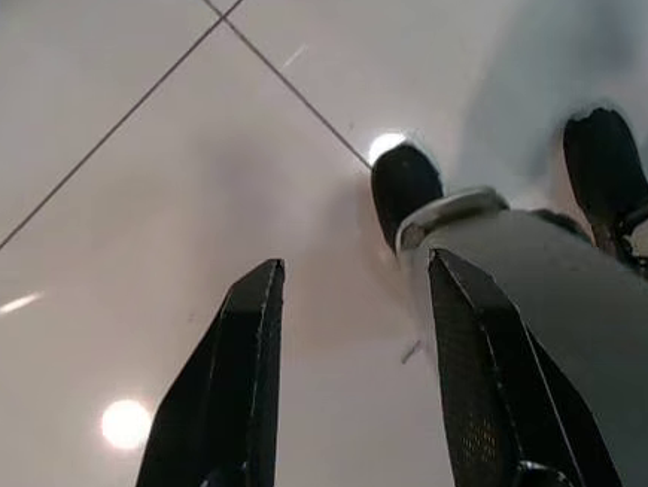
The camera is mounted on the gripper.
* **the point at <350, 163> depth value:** 639 mm
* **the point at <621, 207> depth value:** 606 mm
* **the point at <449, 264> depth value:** 104 mm
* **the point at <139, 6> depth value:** 608 mm
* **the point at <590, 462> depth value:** 71 mm
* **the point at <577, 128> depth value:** 621 mm
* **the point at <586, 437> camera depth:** 74 mm
